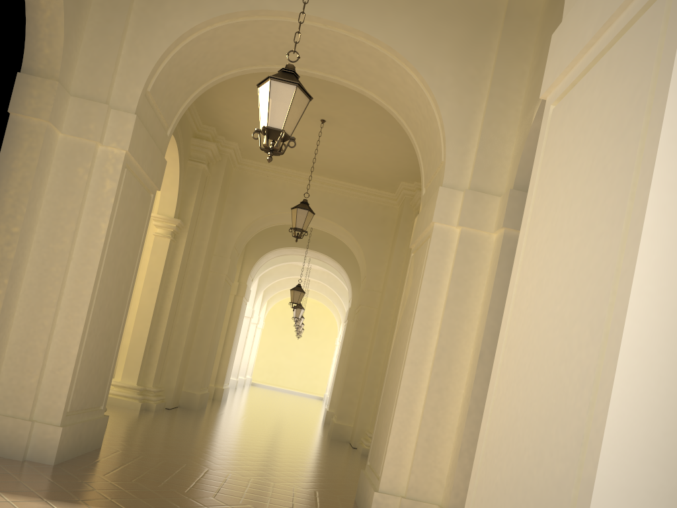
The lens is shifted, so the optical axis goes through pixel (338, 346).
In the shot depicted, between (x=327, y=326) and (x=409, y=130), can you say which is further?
(x=327, y=326)

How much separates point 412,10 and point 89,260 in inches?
186

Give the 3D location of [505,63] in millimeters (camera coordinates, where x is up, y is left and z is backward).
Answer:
(3296, -1943, -6740)

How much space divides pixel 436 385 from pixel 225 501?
267 centimetres

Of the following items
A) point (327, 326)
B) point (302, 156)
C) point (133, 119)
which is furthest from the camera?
point (327, 326)

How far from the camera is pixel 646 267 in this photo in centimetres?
216

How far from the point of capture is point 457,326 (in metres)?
6.58

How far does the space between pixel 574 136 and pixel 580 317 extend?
44.1 inches

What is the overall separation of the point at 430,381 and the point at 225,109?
8538mm

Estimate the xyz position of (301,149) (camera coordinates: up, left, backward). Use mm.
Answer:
(4588, 854, -13473)

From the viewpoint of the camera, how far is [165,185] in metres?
12.6

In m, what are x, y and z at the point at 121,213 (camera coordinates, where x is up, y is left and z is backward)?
(1.56, 2.55, -6.81)

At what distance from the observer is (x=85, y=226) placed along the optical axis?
647 cm

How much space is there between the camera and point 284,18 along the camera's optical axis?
6.90 m

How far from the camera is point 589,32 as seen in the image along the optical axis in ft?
9.97

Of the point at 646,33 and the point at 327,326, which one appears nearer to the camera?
the point at 646,33

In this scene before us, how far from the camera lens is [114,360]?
7.71m

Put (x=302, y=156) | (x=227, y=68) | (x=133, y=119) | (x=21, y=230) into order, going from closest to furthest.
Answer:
(x=21, y=230)
(x=133, y=119)
(x=227, y=68)
(x=302, y=156)

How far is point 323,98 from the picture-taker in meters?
10.8

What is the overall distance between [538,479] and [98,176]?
5.87 m

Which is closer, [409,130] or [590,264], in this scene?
[590,264]

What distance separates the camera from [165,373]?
13835 millimetres

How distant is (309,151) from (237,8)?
6872 mm
